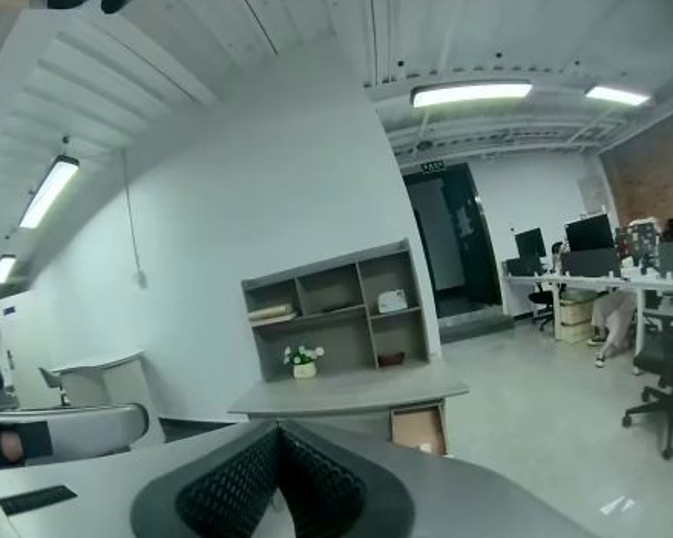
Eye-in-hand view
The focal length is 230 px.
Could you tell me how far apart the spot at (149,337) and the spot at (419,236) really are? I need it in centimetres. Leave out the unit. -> 200.0
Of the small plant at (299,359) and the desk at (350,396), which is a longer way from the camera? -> small plant
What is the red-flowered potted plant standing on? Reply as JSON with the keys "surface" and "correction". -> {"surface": "the top of a grey desk with shelves", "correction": "the flowers are white, not red"}
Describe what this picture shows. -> A tilted, wide-angle view of an office with a grey shelved desk against a white wall, an open dark door, and workstations with monitors on the right.
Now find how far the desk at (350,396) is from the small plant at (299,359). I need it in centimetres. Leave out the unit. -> 36.7
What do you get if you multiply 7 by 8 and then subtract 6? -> 50
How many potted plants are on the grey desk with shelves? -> Just one
